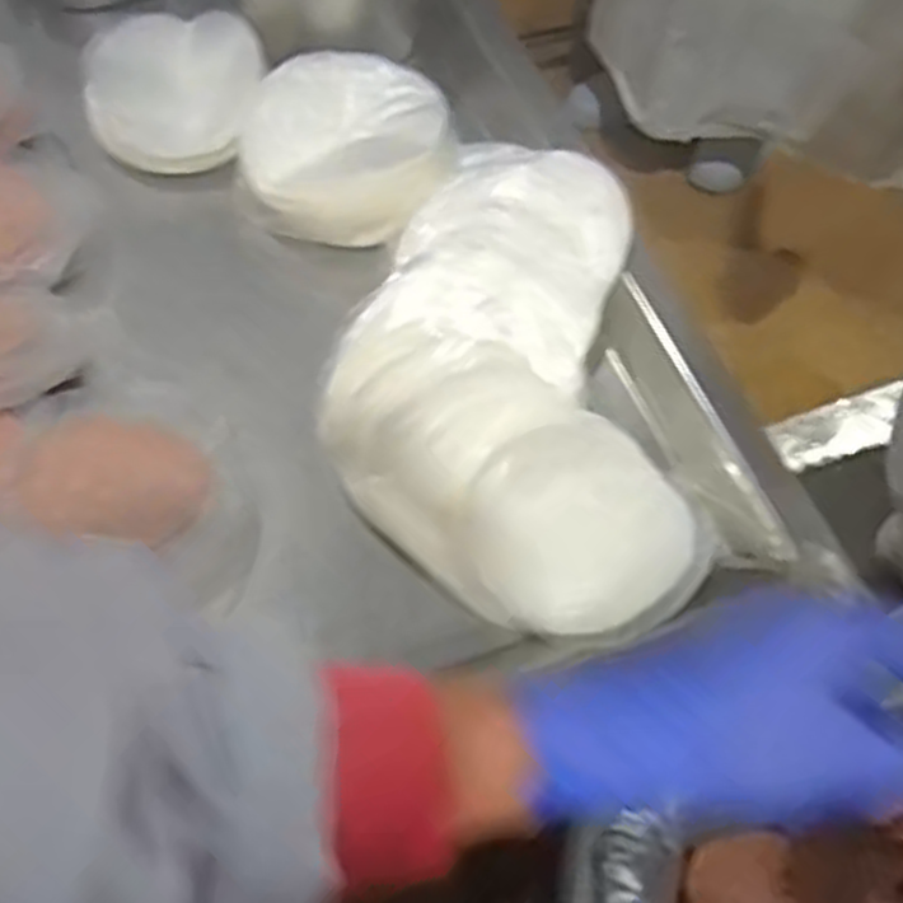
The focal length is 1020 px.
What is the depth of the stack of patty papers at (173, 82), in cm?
70.6
